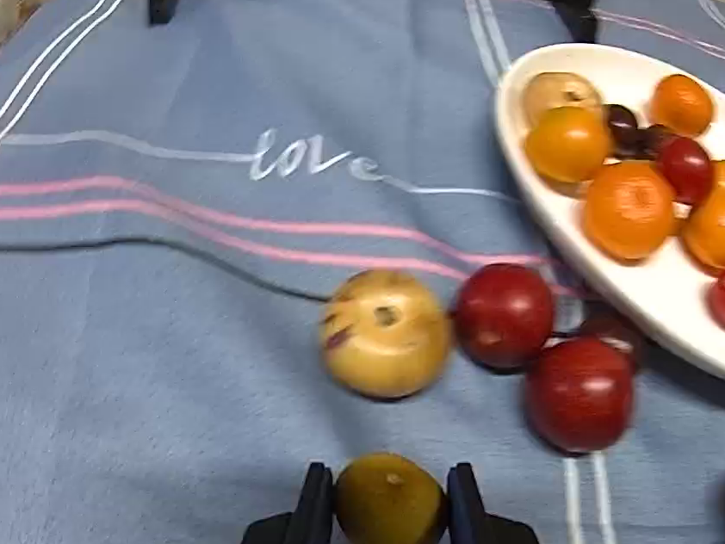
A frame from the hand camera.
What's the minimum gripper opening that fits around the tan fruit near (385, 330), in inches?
1.7 in.
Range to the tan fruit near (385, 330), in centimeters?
17.3 cm.
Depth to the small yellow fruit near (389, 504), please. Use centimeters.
11.1 cm.
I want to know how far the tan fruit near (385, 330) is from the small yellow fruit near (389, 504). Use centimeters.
7.4 cm.
